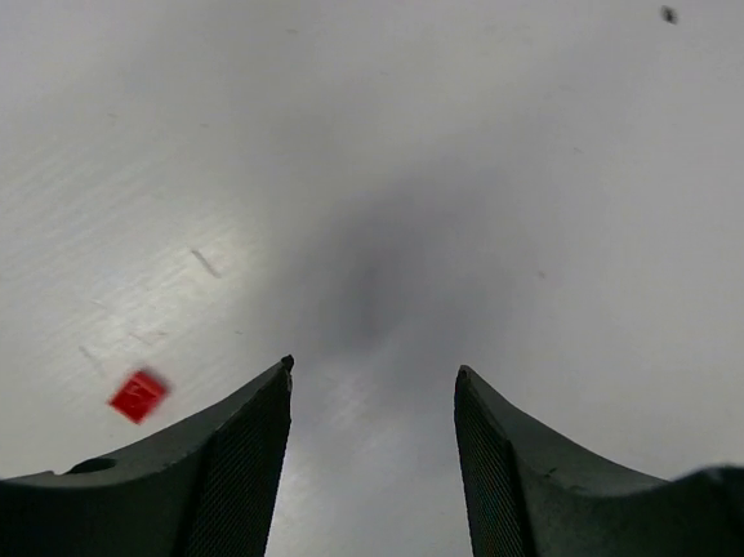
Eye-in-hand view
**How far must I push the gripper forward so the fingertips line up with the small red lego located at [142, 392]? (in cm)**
3.1 cm

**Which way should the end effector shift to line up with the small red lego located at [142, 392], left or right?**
Left

